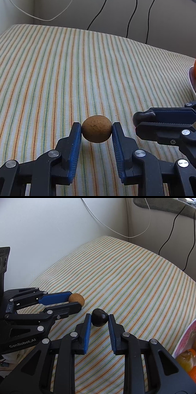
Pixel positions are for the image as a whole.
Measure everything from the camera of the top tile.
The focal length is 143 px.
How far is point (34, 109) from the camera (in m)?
0.141
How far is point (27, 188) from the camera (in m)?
0.080
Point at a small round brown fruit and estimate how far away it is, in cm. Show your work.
Location: (96, 128)
Endpoints: (96, 115), (96, 143)
Apparent span = 143 - 115 = 28 px
Physical span ≈ 2.3 cm
Depth = focal length * physical span / apparent span = 143 * 2.3 / 28 = 11.7 cm
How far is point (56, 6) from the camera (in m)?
0.357
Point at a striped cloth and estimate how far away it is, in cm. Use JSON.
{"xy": [30, 86], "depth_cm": 15.9}
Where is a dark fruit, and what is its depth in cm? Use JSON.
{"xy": [142, 116], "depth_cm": 12.8}
